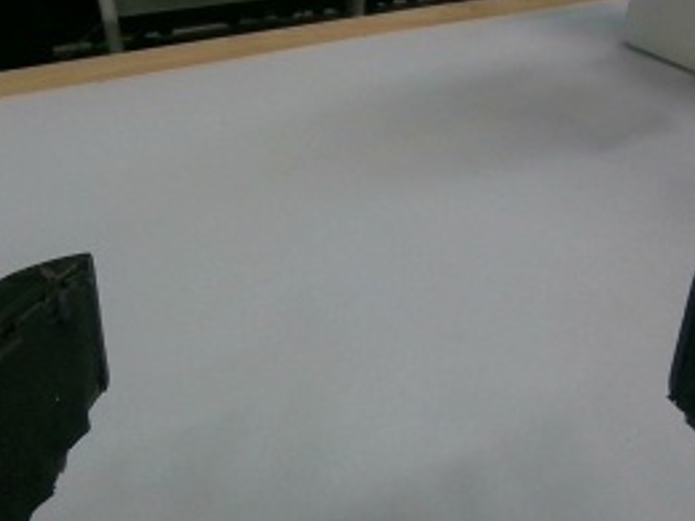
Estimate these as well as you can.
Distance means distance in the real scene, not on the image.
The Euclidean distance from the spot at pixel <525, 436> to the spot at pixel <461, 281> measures 7.3 centimeters.
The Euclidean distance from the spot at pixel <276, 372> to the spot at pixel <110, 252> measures 9.8 centimeters.
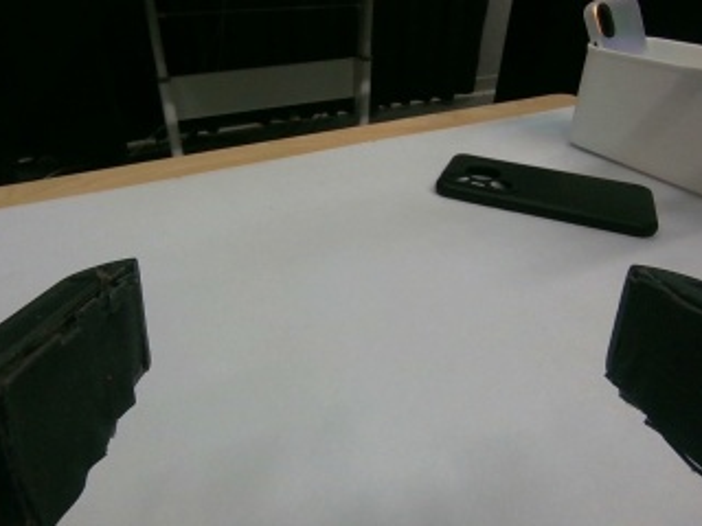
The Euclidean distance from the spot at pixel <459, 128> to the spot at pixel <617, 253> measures 25.5 centimeters.
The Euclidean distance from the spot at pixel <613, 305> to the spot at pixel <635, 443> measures 10.0 centimeters.
